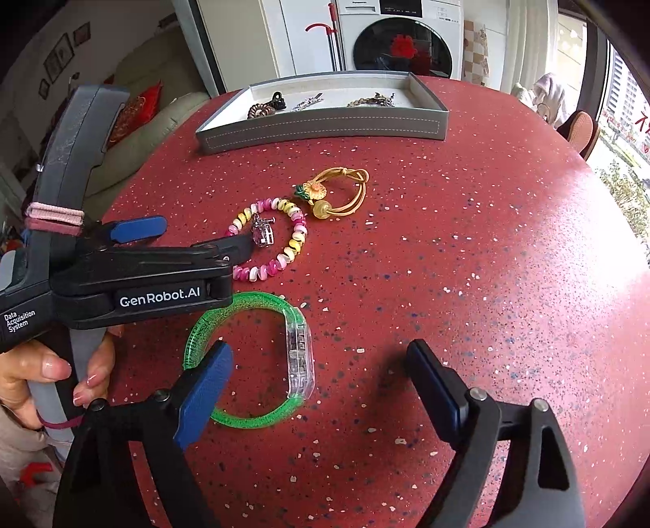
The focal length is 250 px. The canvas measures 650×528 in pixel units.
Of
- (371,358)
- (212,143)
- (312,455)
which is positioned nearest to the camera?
(312,455)

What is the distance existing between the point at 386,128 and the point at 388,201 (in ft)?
0.358

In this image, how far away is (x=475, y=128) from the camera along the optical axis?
23.5cm

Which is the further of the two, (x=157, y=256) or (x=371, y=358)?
(x=371, y=358)

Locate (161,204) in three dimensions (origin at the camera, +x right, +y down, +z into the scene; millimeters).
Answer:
(-176, -83, 232)

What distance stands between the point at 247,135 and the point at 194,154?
10.1 centimetres

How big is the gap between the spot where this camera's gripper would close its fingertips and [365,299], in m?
0.036

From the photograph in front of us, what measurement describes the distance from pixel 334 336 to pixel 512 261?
0.439ft

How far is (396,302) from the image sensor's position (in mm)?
135

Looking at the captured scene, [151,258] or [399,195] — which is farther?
[399,195]

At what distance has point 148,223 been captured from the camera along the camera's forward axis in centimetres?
18.0

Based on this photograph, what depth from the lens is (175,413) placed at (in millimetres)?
62

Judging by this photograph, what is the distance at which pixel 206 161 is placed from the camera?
26.3 centimetres

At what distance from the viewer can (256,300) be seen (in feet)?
0.449

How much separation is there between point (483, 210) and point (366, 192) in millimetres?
96

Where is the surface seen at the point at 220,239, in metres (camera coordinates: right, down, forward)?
(-0.056, -0.021, 0.134)

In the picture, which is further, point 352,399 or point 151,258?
point 352,399

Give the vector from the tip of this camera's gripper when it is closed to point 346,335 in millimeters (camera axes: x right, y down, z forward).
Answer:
(14, -6, 1)

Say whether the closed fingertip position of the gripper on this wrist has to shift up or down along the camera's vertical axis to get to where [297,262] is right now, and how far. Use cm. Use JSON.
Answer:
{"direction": "up", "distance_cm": 4.6}

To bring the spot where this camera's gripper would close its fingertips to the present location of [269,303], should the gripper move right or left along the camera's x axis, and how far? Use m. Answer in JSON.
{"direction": "left", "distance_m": 0.028}

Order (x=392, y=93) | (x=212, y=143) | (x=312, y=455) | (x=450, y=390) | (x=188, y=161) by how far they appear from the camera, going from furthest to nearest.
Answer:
(x=392, y=93) > (x=188, y=161) > (x=212, y=143) > (x=312, y=455) > (x=450, y=390)

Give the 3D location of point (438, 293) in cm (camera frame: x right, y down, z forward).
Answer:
(7.0, 0.9, 13.4)

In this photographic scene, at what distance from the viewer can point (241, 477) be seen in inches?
3.72

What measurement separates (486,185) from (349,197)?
0.129 metres

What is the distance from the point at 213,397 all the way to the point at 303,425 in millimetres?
48

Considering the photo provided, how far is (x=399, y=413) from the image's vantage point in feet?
0.342

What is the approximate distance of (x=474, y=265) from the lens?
139mm
